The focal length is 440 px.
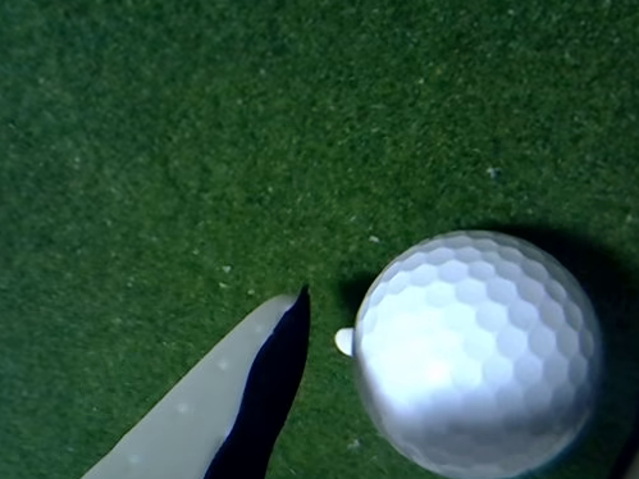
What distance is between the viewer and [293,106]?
102mm

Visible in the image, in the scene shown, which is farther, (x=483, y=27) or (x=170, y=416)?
(x=483, y=27)

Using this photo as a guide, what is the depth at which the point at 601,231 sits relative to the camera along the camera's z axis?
11.7 centimetres

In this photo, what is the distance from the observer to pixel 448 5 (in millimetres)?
97

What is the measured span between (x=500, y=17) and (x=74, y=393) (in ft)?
0.480

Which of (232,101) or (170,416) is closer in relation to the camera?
(170,416)

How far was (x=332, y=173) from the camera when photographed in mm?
108

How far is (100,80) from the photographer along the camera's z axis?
0.096m

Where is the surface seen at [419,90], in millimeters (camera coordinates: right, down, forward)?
(22, -32, 102)

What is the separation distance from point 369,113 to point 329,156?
0.50 inches

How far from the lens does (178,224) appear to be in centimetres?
11.0

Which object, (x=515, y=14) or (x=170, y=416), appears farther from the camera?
(x=515, y=14)

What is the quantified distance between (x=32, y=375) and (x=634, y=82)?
6.71 inches

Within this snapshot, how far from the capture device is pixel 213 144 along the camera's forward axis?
0.103m

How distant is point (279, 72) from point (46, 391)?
113 millimetres

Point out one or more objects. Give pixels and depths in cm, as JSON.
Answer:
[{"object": "green turf", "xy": [173, 136], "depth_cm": 10.2}]

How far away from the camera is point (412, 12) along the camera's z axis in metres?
0.097

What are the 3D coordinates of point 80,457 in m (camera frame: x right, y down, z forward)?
(-0.079, 0.072, 0.137)
